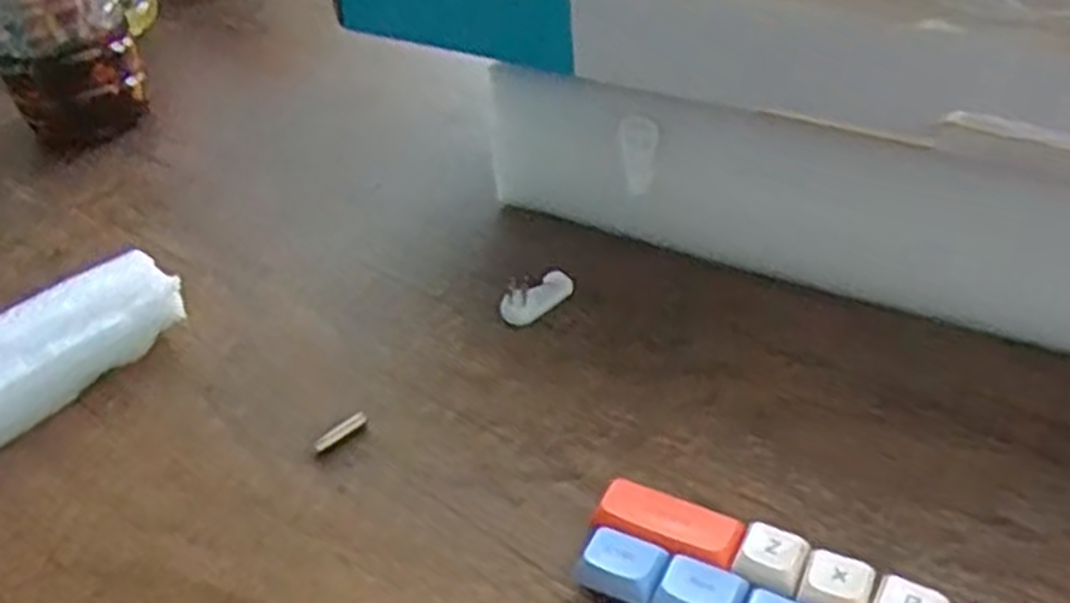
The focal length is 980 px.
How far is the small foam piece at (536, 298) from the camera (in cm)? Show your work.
Endpoints: (501, 318), (565, 273)
Actual size: about 2.9 cm
Size in the image = sqrt((565 - 501)^2 + (318 - 273)^2) = 78 px
Distance from the camera = focal length * actual size / size in the image = 980 * 2.9 / 78 = 36.4 cm
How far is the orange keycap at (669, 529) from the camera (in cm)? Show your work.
Endpoints: (599, 500), (738, 546)
Actual size: about 4.2 cm
Size in the image = sqrt((738 - 599)^2 + (546 - 500)^2) = 146 px
Distance from the camera = focal length * actual size / size in the image = 980 * 4.2 / 146 = 28.2 cm
